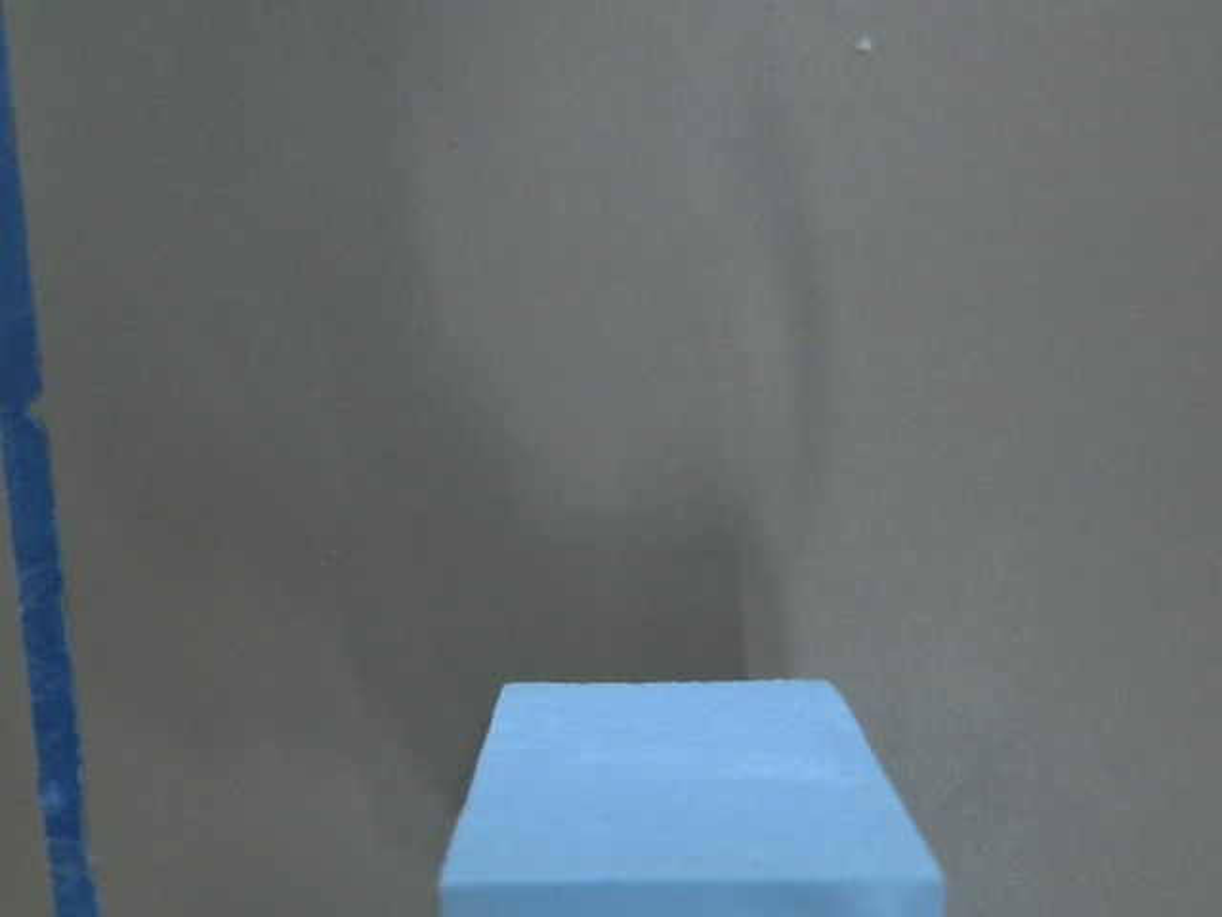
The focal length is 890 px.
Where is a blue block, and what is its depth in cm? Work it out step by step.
Pixel: (718, 797)
Endpoints: (468, 798), (898, 798)
Size in the image = 898 - 468 = 430 px
True size ≈ 5.9 cm
Distance from the camera = focal length × true size / size in the image = 890 × 5.9 / 430 = 12.2 cm
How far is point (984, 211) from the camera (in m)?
0.184
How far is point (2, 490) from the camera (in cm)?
18.7
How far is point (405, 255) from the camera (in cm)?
18.4
